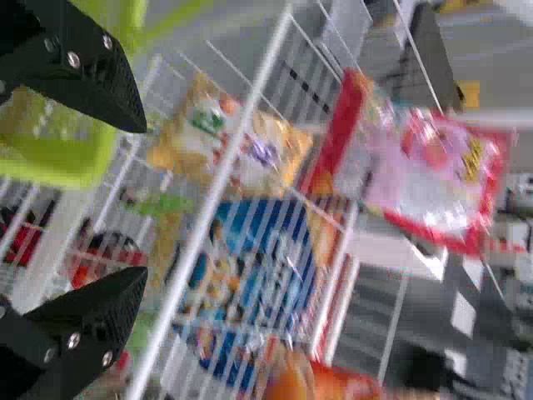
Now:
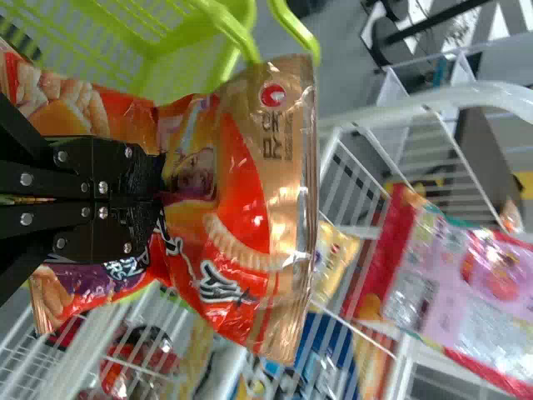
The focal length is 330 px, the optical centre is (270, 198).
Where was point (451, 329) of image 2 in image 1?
[390, 194]
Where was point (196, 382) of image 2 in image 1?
[166, 266]
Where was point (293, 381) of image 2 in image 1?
[253, 254]
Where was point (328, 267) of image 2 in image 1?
[283, 161]
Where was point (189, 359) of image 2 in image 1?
[156, 251]
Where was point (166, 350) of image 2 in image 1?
[131, 250]
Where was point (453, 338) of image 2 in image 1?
[391, 201]
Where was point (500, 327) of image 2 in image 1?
[429, 191]
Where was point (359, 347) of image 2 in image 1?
[312, 222]
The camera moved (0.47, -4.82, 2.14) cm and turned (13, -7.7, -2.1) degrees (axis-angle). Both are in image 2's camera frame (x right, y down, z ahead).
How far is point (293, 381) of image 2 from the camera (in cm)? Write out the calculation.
In image 1: (253, 254)
Lens distortion: small
With the camera's turn undone = (253, 254) rotated by (-13, 7.7, 2.1) degrees = (294, 336)
Parallax in y = 336 - 381 = -45 px
Pixels from centre = 336 - 198 = 138 px
Depth = (focal length × move down - pixels from centre × move ahead) / parallax = (330 × (-4.82) - 138 × 2.14) / (-45) = (-1590.6 - 295.32) / (-45) = -1885.92 / (-45) = 41.9 cm
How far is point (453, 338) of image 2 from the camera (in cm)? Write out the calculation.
In image 1: (391, 201)
Lens distortion: small
With the camera's turn undone = (391, 201) rotated by (-13, 7.7, 2.1) degrees = (448, 286)
Parallax in y = 286 - 338 = -52 px
Pixels from centre = 286 - 198 = 88 px
Depth = (focal length × move down - pixels from centre × move ahead) / parallax = (330 × (-4.82) - 88 × 2.14) / (-52) = (-1590.6 - 188.32) / (-52) = -1778.92 / (-52) = 34.2 cm
